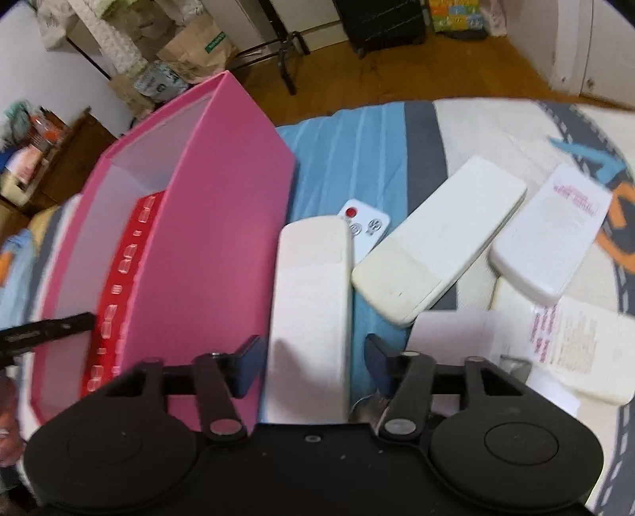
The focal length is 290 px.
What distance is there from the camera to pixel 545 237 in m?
0.136

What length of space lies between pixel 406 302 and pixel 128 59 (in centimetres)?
131.1

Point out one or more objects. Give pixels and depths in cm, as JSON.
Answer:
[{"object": "pink box", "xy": [222, 222], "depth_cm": 17.1}, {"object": "bed", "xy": [496, 119], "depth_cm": 20.7}, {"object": "white remote", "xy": [310, 310], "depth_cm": 18.3}]

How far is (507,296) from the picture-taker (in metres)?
0.152

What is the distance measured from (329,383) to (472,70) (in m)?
1.243

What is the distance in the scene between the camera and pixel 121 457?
0.040 metres

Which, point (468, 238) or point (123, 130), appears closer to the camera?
point (468, 238)

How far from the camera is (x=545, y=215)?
0.464 ft

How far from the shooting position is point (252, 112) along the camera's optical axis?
0.654 feet

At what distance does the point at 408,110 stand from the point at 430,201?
0.489 ft

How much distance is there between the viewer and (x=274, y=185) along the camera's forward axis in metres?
0.228

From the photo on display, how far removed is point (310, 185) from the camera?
0.251 m

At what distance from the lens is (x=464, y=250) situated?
14.9cm

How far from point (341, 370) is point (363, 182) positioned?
15.0cm

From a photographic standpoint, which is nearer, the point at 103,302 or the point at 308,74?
the point at 103,302

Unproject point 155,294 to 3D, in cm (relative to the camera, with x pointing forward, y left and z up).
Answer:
(12.5, 7.3, -0.8)

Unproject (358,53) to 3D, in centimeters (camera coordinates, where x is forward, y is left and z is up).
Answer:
(104.7, -21.3, 100.0)

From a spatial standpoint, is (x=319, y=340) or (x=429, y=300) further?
(x=319, y=340)
